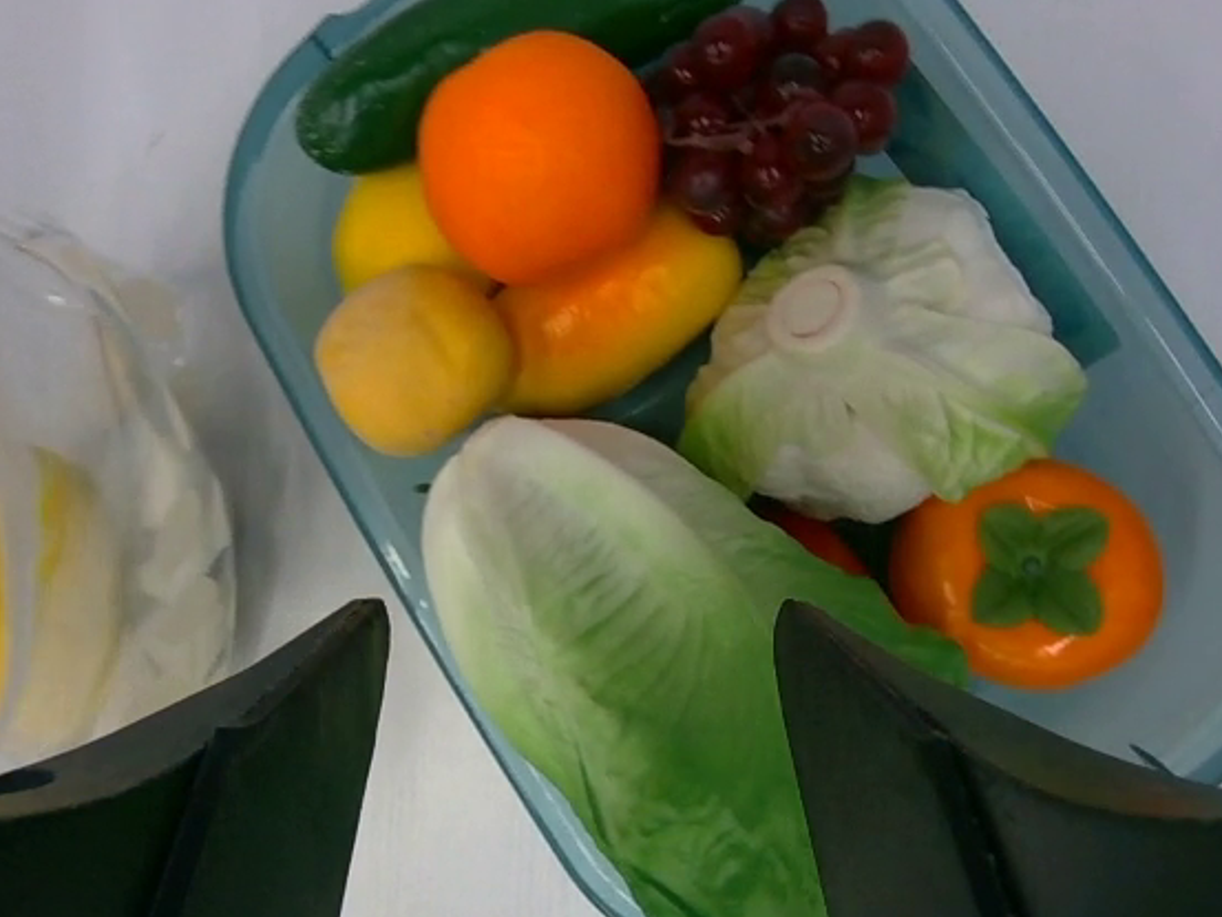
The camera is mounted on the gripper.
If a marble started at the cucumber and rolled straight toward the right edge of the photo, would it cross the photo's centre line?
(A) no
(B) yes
B
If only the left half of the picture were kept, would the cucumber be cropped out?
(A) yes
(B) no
B
